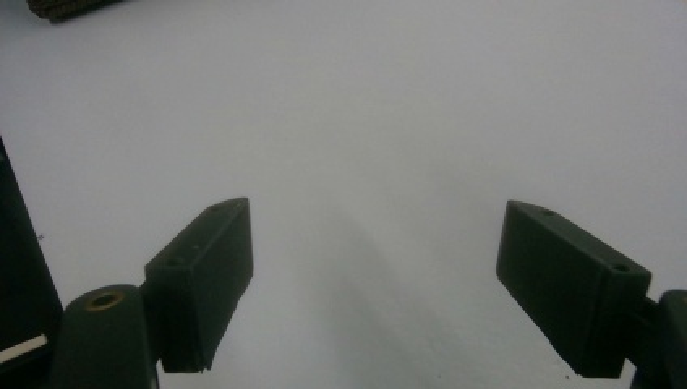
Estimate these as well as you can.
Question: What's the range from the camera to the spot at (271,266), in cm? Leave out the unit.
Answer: 18.0

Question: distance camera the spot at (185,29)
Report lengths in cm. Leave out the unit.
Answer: 27.8

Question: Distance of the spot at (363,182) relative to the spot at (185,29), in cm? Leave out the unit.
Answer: 19.9

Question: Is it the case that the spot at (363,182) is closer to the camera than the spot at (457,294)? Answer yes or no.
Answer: no

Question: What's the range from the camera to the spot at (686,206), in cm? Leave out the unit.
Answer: 19.7

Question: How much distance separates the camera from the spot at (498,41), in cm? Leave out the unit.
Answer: 26.9

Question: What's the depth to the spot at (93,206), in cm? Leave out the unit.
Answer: 20.0

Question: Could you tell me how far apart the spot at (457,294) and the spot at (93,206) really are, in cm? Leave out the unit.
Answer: 20.6

